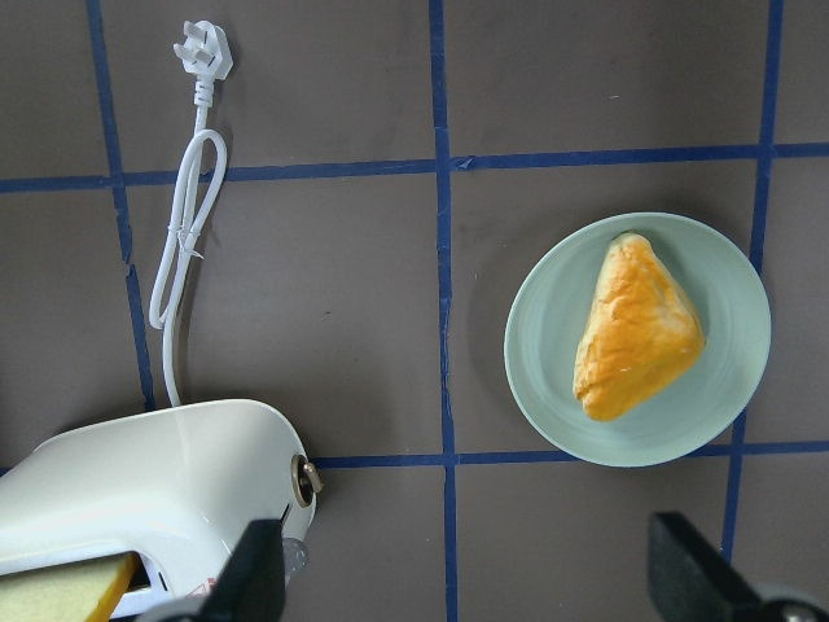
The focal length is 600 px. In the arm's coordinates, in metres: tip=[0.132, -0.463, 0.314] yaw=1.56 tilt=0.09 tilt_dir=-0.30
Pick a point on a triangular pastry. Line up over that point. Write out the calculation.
Triangular pastry: pixel (643, 340)
Going straight down, the gripper lands at: (443, 314)
Error right in the picture ≈ 0.139 m
Error up in the picture ≈ -0.010 m
Picture right, in the arm's axes = (cos(yaw), sin(yaw)) = (cos(1.56), sin(1.56)) = (0.011, 1.000)
Picture up, in the arm's axes = (-sin(yaw), cos(yaw)) = (-1.000, 0.011)
Move = error right * picture right + error up * picture up = 0.139 * (0.011, 1.000) + (-0.010) * (-1.000, 0.011) = (0.012, 0.139) m
Target = tip + move = (0.132, -0.463) + (0.012, 0.139) = (0.144, -0.324) m
Length of the move = sqrt(0.012^2 + 0.139^2) = 0.140 m
Lined up before moving (within 0.02 m)? 0.140 >= 0.02, so no
